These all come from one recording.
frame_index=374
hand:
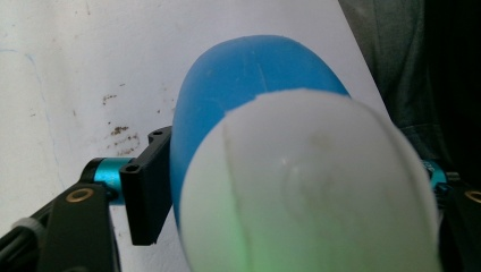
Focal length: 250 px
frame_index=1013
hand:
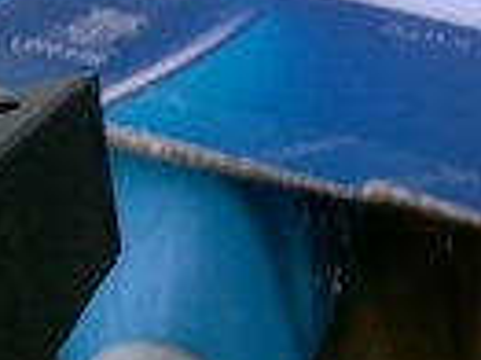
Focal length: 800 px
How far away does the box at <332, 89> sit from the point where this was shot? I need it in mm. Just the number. 213
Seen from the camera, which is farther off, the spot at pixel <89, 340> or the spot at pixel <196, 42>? spot at pixel <196, 42>
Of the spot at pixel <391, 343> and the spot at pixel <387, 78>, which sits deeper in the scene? spot at pixel <391, 343>
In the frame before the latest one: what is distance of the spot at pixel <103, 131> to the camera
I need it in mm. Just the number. 227
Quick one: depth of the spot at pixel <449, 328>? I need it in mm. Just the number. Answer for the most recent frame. 280
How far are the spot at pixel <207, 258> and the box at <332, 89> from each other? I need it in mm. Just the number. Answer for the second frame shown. 63
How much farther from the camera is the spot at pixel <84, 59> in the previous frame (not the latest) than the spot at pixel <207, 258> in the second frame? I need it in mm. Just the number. 62
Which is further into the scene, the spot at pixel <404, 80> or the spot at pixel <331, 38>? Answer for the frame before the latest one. spot at pixel <404, 80>
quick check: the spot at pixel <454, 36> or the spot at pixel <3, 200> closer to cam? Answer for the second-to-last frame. spot at pixel <3, 200>
